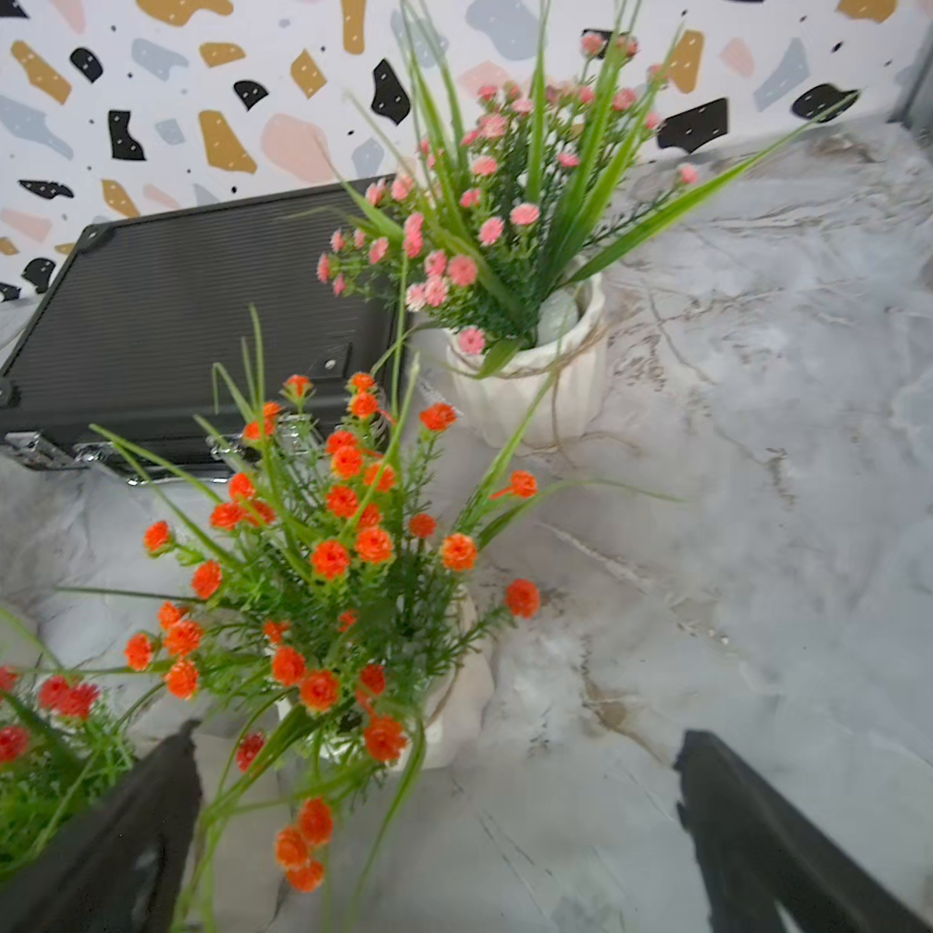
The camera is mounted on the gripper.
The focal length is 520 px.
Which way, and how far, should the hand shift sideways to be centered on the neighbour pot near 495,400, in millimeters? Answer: right 28mm
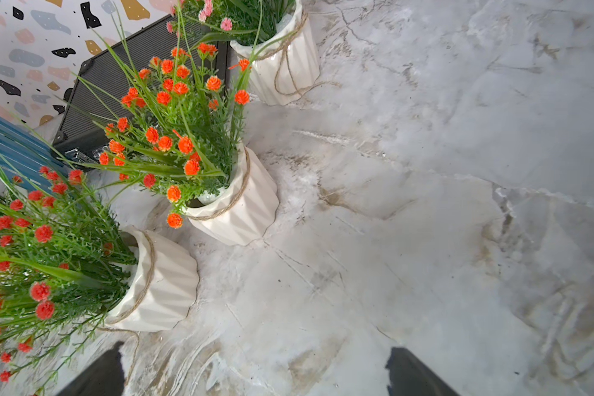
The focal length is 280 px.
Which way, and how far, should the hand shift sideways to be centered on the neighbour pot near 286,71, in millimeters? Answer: right 30mm
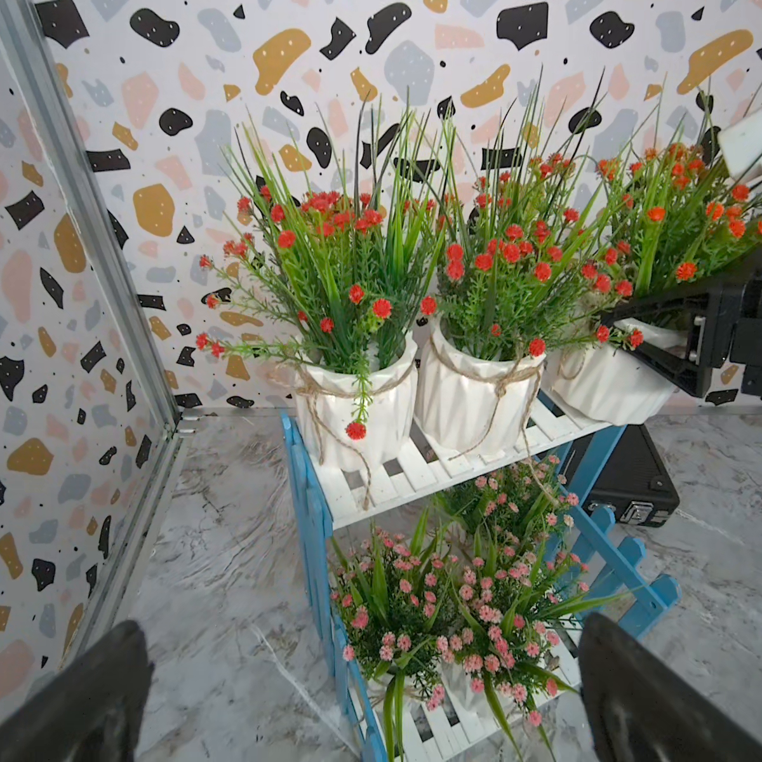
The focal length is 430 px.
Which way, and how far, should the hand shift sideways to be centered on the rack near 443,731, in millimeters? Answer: right 81mm
